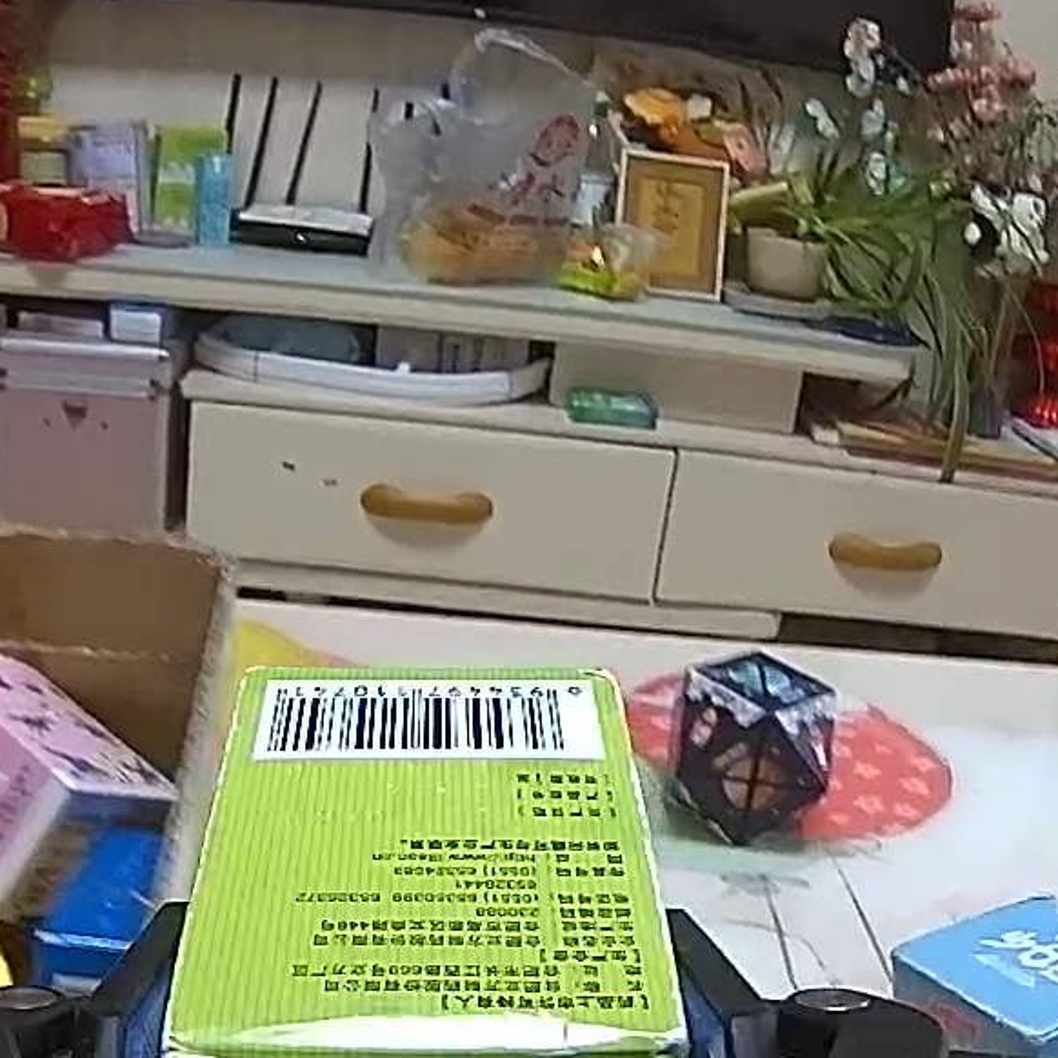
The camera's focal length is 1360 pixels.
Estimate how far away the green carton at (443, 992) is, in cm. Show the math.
Real span ≈ 4.5 cm
Opposite edges: (171, 992), (675, 992)
Span in pixels = 675 - 171 = 504 px
Distance = focal length · real span / span in pixels = 1360 · 4.5 / 504 = 12.1 cm
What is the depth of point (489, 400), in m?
1.43
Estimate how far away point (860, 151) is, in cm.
150.4
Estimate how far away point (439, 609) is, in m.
1.53
